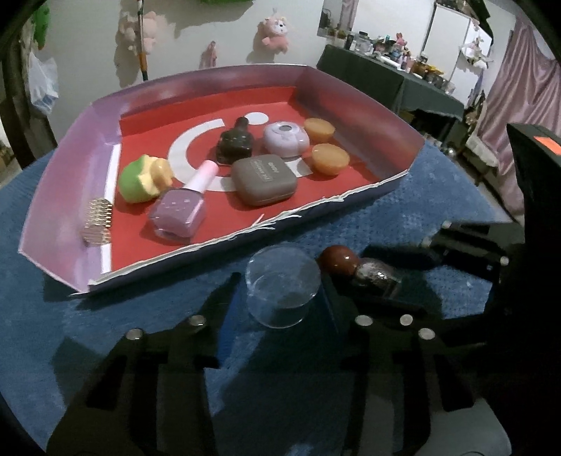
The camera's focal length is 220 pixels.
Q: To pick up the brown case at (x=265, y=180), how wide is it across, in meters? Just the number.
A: 0.049
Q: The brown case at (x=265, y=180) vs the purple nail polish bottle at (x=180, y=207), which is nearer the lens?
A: purple nail polish bottle
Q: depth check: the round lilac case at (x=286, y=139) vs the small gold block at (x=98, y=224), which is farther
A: round lilac case
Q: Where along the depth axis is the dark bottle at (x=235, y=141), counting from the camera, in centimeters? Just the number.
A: 19.1
